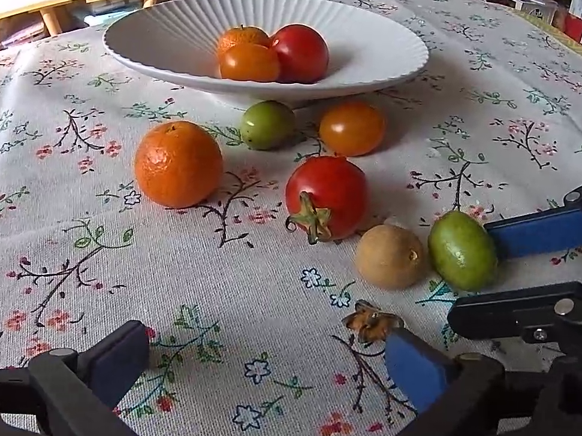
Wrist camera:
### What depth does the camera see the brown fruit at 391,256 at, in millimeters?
Somewhere near 160 millimeters.

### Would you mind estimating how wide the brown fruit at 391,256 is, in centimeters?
Close to 2.7 centimeters.

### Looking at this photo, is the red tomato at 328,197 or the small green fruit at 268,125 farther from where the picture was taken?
The small green fruit is deeper.

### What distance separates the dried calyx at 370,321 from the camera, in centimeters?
Maybe 15.6 centimeters.

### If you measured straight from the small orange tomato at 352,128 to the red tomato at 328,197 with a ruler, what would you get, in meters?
Approximately 0.064 meters.

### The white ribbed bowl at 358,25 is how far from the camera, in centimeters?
Around 30.6 centimeters.

